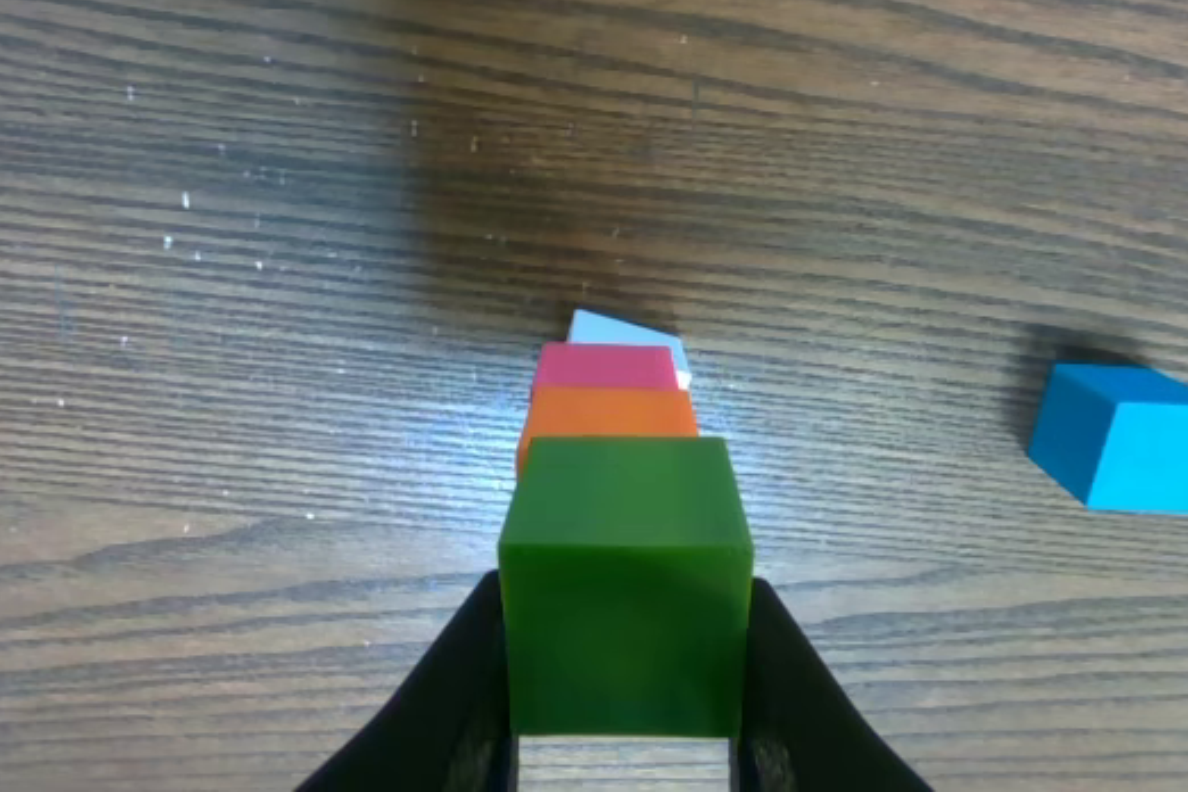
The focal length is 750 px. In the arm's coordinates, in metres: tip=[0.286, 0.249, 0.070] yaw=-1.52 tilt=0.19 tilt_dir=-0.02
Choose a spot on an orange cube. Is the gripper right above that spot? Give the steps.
Orange cube: at (608, 417)
Going straight down, the gripper lands at: (617, 619)
Offset right in the picture: about -0.002 m
Offset up in the picture: about 0.021 m
Picture right, in the arm's axes = (cos(yaw), sin(yaw)) = (cos(-1.52), sin(-1.52)) = (0.051, -0.999)
Picture up, in the arm's axes = (-sin(yaw), cos(yaw)) = (0.999, 0.051)
Move = offset right * picture right + offset up * picture up = -0.002 * (0.051, -0.999) + 0.021 * (0.999, 0.051) = (0.021, 0.003) m
Target = tip + move = (0.286, 0.249) + (0.021, 0.003) = (0.307, 0.252) m
Distance to move = sqrt(0.021^2 + 0.003^2) = 0.021 m
Lined up (within 0.02 m)? 0.021 >= 0.02, so no
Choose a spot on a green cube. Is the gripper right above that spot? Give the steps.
Green cube: at (624, 588)
Going straight down, the gripper lands at: (617, 619)
Offset right in the picture: about 0.000 m
Offset up in the picture: about 0.017 m
Picture right, in the arm's axes = (cos(yaw), sin(yaw)) = (cos(-1.52), sin(-1.52)) = (0.051, -0.999)
Picture up, in the arm's axes = (-sin(yaw), cos(yaw)) = (0.999, 0.051)
Move = offset right * picture right + offset up * picture up = 0.000 * (0.051, -0.999) + 0.017 * (0.999, 0.051) = (0.017, 0.001) m
Target = tip + move = (0.286, 0.249) + (0.017, 0.001) = (0.303, 0.250) m
Distance to move = sqrt(0.017^2 + 0.001^2) = 0.017 m
Lined up (within 0.02 m)? 0.017 < 0.02, so yes
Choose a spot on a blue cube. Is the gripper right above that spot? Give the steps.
Blue cube: at (1125, 435)
Going straight down, the gripper lands at: (617, 619)
Offset right in the picture: about 0.108 m
Offset up in the picture: about 0.005 m
Picture right, in the arm's axes = (cos(yaw), sin(yaw)) = (cos(-1.52), sin(-1.52)) = (0.051, -0.999)
Picture up, in the arm's axes = (-sin(yaw), cos(yaw)) = (0.999, 0.051)
Move = offset right * picture right + offset up * picture up = 0.108 * (0.051, -0.999) + 0.005 * (0.999, 0.051) = (0.011, -0.108) m
Target = tip + move = (0.286, 0.249) + (0.011, -0.108) = (0.297, 0.141) m
Distance to move = sqrt(0.011^2 + (-0.108)^2) = 0.109 m
Lined up (within 0.02 m)? 0.109 >= 0.02, so no
